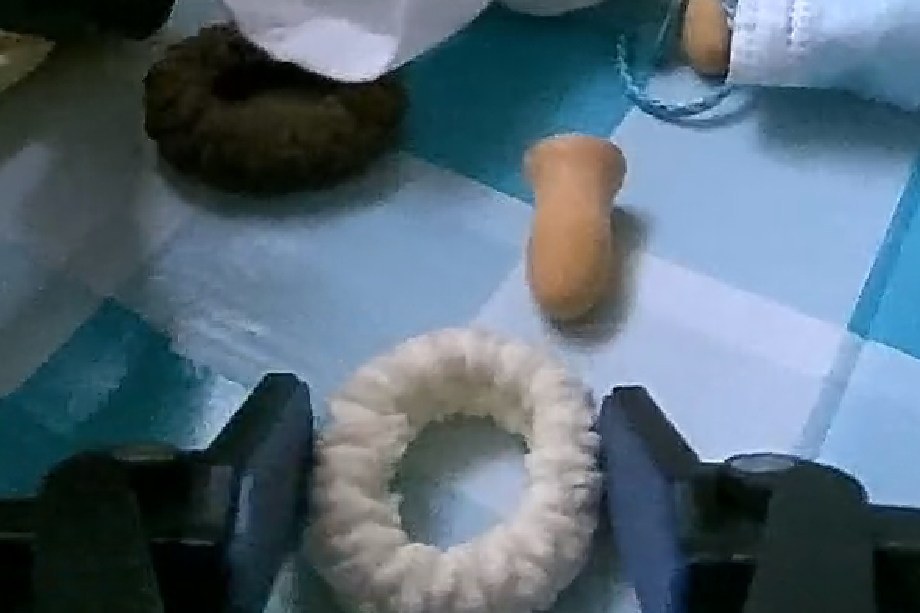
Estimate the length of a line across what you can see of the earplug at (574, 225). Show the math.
True size ~ 3.2 cm
Edge pixels: (574, 133), (574, 320)
Size in pixels = 320 - 133 = 187 px
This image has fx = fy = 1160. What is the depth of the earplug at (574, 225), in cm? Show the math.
Distance from the camera = focal length * true size / size in pixels = 1160 * 3.2 / 187 = 19.9 cm
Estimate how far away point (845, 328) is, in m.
0.188
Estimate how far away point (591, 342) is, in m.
0.187
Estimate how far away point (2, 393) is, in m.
0.177
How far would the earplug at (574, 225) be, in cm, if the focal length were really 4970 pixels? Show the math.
Distance from the camera = focal length * true size / size in pixels = 4970 * 3.2 / 187 = 85.0 cm
